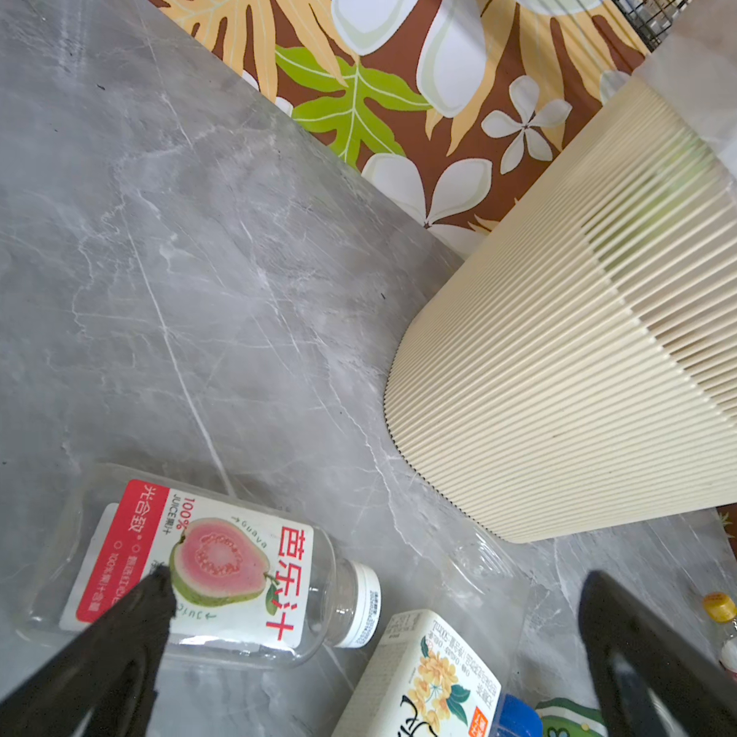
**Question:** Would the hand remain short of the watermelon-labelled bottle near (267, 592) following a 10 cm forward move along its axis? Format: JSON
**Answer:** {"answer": false}

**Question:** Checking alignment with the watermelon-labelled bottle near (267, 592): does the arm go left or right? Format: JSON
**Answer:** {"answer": "left"}

